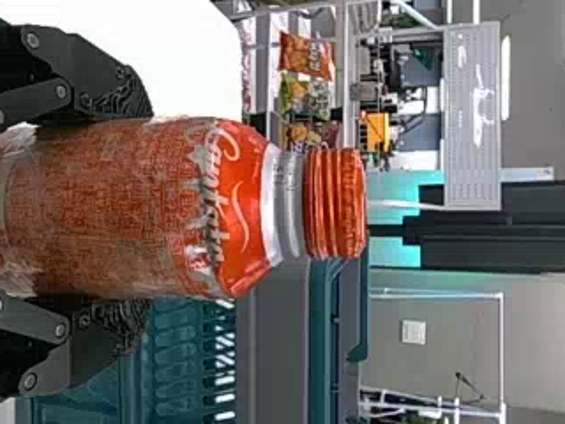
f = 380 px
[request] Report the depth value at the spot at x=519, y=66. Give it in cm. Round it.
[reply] Its depth is about 495 cm.
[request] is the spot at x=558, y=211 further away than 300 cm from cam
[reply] nope
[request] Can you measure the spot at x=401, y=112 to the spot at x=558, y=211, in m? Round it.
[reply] Around 7.46 m, point to point.
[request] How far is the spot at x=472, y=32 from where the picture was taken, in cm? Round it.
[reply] Estimated at 140 cm.
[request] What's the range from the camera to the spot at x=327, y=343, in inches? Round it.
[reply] The depth is 9 in.
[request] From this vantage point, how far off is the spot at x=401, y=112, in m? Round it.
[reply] Somewhere near 8.26 m.
